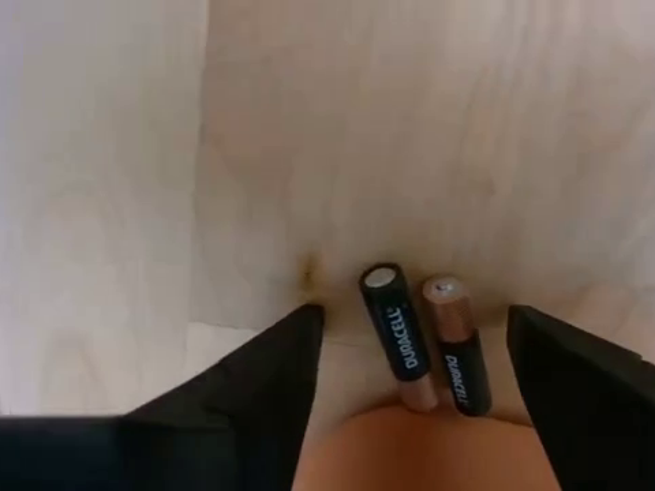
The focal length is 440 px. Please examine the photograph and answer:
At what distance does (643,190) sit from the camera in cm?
8.0

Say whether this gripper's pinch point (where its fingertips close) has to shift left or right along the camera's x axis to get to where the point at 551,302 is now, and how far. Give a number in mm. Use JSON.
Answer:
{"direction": "right", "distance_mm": 30}

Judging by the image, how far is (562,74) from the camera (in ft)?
0.228

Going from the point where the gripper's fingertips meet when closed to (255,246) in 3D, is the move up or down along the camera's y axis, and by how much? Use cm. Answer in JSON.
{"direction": "up", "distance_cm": 1.9}

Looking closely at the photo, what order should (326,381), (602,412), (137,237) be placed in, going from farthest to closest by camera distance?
(326,381), (137,237), (602,412)

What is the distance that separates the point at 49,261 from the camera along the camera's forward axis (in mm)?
92

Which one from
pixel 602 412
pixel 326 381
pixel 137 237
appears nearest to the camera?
pixel 602 412

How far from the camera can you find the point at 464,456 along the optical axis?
0.329 feet

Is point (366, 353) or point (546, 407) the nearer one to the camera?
point (546, 407)

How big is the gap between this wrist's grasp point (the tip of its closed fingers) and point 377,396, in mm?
22

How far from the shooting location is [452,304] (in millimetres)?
89

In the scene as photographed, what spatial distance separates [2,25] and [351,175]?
0.056m

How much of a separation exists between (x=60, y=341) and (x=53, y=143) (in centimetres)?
4.8

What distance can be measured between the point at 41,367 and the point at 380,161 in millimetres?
92

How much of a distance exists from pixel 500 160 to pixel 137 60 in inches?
2.45

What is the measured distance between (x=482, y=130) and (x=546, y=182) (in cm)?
1.7

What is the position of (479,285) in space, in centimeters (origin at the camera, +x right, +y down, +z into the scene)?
(3.3, 0.9, 9.4)

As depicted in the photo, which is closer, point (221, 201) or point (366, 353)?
point (221, 201)

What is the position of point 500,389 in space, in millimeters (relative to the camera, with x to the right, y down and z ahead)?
(46, 38, 112)

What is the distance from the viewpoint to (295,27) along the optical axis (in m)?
0.068

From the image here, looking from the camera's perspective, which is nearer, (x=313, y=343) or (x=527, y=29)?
(x=527, y=29)

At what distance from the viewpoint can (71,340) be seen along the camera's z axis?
10.4 cm

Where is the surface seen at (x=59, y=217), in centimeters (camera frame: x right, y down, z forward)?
(-4.9, -0.5, 8.7)

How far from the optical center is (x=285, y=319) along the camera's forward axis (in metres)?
0.097

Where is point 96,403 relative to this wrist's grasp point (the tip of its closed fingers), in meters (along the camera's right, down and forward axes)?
(-0.079, 0.020, 0.008)

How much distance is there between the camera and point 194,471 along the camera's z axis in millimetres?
49

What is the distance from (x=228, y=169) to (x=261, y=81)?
0.055 ft
